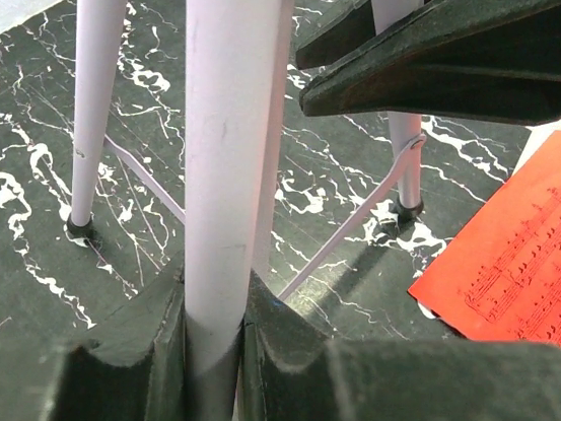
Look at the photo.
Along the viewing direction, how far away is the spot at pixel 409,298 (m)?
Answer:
Depth: 0.324 m.
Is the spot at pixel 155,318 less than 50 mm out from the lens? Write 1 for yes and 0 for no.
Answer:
0
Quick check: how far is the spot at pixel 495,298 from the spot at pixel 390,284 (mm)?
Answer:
Just about 70 mm.
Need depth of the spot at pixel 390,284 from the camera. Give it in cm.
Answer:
Close to 32.8 cm.
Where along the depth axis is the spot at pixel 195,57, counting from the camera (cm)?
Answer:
Roughly 7.3 cm.
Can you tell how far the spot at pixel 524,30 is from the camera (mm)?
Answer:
I'd say 128 mm.
